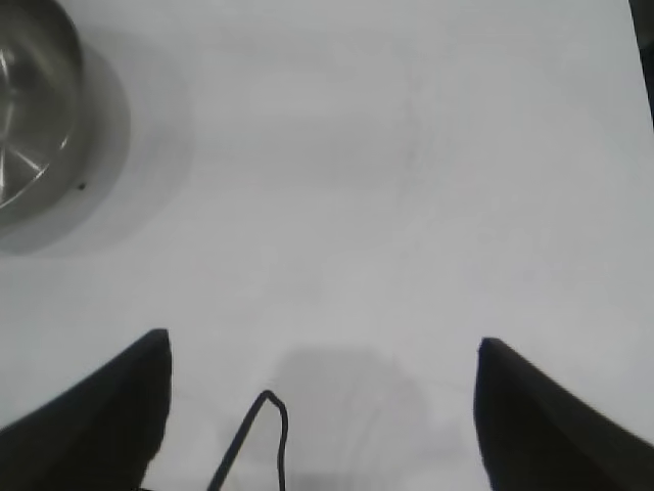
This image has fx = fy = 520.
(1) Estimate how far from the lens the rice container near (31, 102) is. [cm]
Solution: Approximately 44.2 cm.
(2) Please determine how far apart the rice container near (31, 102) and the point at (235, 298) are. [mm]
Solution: Straight line: 242 mm.
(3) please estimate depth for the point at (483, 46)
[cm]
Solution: The camera is 46.4 cm from the point at (483, 46).
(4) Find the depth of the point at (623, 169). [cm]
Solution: Roughly 42.5 cm.
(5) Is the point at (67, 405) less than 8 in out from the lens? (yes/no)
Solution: yes
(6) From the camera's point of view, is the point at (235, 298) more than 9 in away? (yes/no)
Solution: yes
